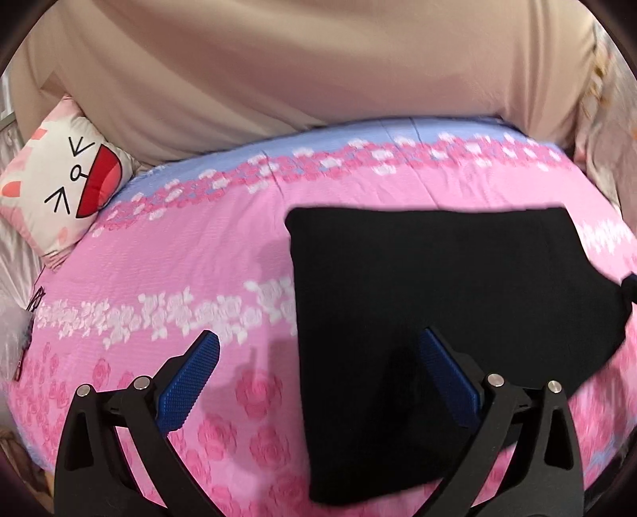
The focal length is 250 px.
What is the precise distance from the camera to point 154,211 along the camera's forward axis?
1.203ft

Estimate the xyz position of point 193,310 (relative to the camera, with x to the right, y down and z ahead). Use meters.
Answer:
(-0.120, 0.050, 0.213)

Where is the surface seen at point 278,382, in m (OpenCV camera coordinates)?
(-0.028, 0.089, 0.160)

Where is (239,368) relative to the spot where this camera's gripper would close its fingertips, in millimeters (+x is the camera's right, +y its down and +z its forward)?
(-60, 50, 40)

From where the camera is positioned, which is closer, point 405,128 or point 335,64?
point 335,64

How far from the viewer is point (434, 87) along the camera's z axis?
13.32 inches

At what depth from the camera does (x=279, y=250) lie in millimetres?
252

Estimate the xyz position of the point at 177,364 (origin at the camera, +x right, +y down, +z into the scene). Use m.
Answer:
(-0.055, 0.042, 0.079)

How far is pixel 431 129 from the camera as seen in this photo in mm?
423

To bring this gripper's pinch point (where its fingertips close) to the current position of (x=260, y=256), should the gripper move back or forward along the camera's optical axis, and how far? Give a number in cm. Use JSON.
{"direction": "forward", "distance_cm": 11.9}

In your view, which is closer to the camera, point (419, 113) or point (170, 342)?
point (170, 342)

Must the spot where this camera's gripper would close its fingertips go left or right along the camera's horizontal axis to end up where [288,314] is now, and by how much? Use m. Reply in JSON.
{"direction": "left", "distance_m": 0.023}

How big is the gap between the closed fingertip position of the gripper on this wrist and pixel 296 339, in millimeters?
61

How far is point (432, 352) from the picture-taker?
0.10 metres

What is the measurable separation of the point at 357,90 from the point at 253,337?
0.42 meters

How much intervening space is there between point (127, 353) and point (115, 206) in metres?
0.45

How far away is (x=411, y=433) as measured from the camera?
0.11m

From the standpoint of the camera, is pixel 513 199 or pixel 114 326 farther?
pixel 513 199

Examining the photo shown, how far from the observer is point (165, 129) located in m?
0.41

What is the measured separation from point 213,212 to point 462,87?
51.1 centimetres

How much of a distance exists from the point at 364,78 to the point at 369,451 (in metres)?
0.48

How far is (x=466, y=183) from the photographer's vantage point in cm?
29.7

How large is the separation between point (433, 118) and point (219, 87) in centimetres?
45.4

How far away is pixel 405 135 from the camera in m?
0.42

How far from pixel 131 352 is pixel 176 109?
45.2 centimetres

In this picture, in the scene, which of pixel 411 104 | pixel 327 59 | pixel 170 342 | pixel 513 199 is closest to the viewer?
pixel 170 342

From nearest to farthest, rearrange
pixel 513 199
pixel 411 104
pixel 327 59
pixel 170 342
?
pixel 170 342, pixel 513 199, pixel 327 59, pixel 411 104
